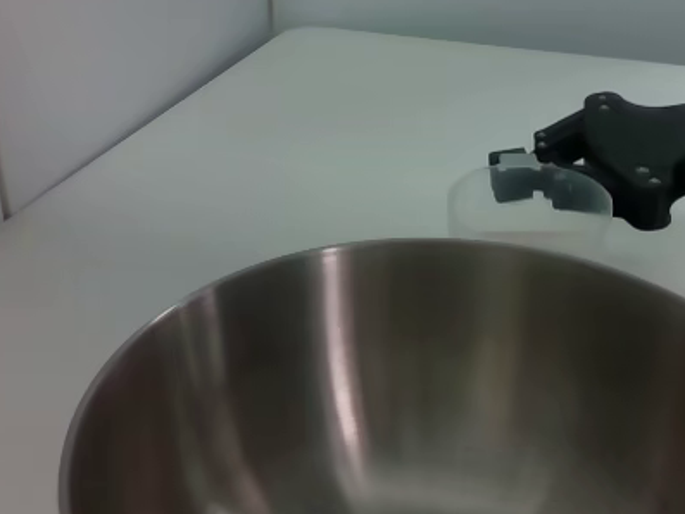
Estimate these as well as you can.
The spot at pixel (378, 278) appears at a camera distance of 40.2 cm.
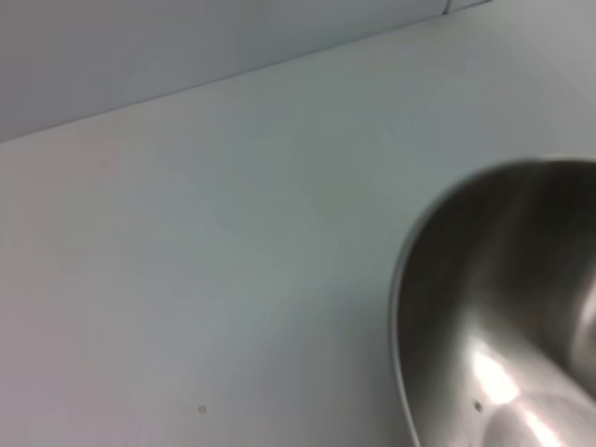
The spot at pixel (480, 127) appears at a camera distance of 42.3 cm.
